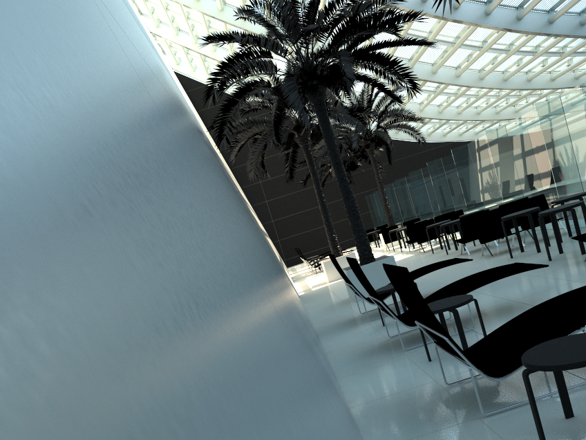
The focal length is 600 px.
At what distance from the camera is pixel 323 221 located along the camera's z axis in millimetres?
18383

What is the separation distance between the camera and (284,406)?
1367 millimetres

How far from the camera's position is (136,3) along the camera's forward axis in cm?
2982

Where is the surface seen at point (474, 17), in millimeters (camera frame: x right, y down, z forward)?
(5329, -5846, 18777)

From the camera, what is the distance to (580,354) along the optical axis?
10.3 feet

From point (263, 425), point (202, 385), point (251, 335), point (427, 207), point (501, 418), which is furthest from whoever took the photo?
point (427, 207)

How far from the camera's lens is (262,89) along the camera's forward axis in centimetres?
1306

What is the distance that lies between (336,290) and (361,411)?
33.9 feet

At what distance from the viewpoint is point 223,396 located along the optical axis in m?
0.84

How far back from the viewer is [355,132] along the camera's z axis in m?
26.7

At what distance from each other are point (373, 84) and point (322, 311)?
5.15m

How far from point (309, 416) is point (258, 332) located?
314 mm

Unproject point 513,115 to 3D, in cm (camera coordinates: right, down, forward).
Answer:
(1100, -513, 3109)

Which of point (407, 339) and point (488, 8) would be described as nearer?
point (407, 339)

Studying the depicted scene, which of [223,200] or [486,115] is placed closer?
[223,200]

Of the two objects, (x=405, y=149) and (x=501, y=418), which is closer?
(x=501, y=418)

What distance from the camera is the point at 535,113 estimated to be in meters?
13.3

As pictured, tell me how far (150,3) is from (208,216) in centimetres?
2772

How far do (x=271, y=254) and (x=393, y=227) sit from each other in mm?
14134

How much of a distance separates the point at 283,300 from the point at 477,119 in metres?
28.4

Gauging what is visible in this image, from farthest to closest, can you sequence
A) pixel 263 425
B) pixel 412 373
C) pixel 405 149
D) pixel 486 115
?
pixel 405 149, pixel 486 115, pixel 412 373, pixel 263 425

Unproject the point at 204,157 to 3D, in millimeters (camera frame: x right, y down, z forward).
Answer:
(-823, -571, 5797)

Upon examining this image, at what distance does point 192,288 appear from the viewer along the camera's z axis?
1.11 meters
